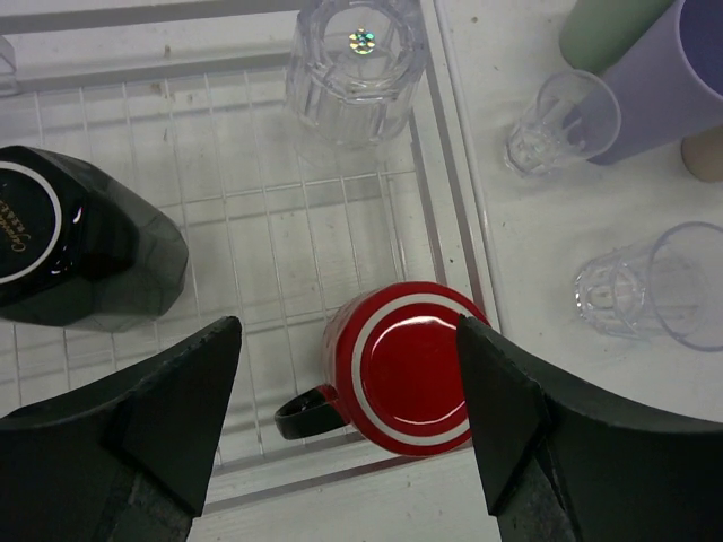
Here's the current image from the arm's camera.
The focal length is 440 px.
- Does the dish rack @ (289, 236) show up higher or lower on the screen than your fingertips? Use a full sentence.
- In the image, the dish rack @ (289, 236) appears higher than the fingertips.
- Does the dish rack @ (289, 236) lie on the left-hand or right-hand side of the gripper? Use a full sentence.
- From the hand's current position, the dish rack @ (289, 236) is to the left.
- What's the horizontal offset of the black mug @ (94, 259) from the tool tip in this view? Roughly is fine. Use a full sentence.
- The lateral shift required before the jaws line up with the black mug @ (94, 259) is 10 centimeters to the left.
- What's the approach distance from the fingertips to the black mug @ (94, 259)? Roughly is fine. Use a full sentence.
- Along the gripper's pointing direction, the black mug @ (94, 259) lies ahead of the fingertips by 4 centimeters.
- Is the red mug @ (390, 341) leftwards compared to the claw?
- no
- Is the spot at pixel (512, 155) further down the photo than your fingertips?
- No.
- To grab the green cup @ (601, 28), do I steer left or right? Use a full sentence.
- Relative to the gripper, the green cup @ (601, 28) is on the right.
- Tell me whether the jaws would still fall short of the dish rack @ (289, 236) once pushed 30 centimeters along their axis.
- no
